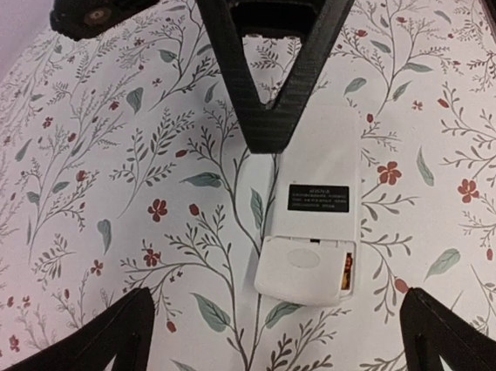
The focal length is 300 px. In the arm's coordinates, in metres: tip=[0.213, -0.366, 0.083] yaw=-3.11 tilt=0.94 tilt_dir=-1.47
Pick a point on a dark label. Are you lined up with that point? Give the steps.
Dark label: at (305, 197)
Spot straight below the gripper: (290, 309)
Error right in the image ≈ 0.011 m
Error up in the image ≈ 0.067 m
Image right, in the arm's axes = (cos(yaw), sin(yaw)) = (cos(-3.11), sin(-3.11)) = (-1.000, -0.032)
Image up, in the arm's axes = (-sin(yaw), cos(yaw)) = (0.032, -1.000)
Move = error right · image right + error up · image up = 0.011 · (-1.000, -0.032) + 0.067 · (0.032, -1.000) = (-0.009, -0.067) m
New position = tip + move = (0.213, -0.366) + (-0.009, -0.067) = (0.204, -0.433) m
Length of the move = √((-0.009)² + (-0.067)²) = 0.068 m
Lined up (within 0.02 m)? 0.068 ≥ 0.02, so no
